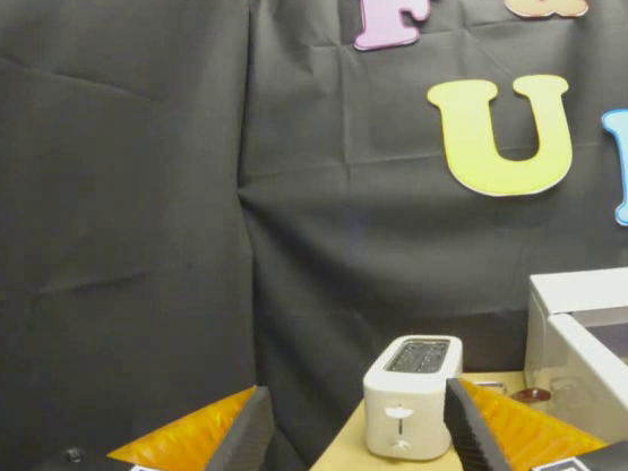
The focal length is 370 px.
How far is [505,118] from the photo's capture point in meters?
0.740

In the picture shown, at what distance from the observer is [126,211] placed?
0.653m

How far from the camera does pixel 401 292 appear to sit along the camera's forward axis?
32.01 inches

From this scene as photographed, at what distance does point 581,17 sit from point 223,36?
42.31 inches

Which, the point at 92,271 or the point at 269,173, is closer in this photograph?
the point at 92,271

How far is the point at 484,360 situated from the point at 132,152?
37.36 inches

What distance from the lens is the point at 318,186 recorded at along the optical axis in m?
0.894

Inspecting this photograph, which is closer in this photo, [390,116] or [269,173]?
[390,116]

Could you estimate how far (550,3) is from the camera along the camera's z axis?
2.217ft

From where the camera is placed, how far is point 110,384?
552 millimetres

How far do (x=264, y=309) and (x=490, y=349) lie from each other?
588 mm

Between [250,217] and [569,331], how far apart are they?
793 millimetres

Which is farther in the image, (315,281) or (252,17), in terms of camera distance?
(252,17)

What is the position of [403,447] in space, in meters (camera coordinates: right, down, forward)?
(0.124, 0.364, 0.445)

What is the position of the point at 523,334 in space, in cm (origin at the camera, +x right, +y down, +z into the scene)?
(47.7, 26.7, 70.9)

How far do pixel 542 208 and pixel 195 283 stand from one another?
2.644ft

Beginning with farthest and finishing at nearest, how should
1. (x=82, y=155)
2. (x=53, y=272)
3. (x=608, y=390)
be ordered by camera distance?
(x=82, y=155)
(x=53, y=272)
(x=608, y=390)

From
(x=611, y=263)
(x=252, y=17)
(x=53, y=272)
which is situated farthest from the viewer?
(x=252, y=17)

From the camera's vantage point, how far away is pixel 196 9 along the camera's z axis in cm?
82.4

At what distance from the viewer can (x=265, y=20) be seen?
1.035m

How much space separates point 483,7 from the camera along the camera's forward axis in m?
0.766

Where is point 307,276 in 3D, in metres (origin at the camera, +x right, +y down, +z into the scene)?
(-0.018, 0.119, 0.908)

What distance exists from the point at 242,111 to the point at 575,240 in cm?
97.7
